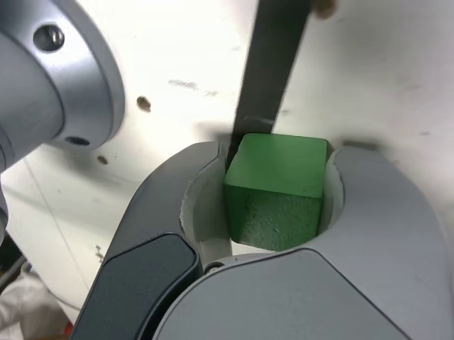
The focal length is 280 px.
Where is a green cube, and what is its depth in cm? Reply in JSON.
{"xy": [278, 191], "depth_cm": 10.5}
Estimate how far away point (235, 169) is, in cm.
11.8
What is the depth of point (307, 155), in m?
0.121
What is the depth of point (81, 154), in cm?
20.4
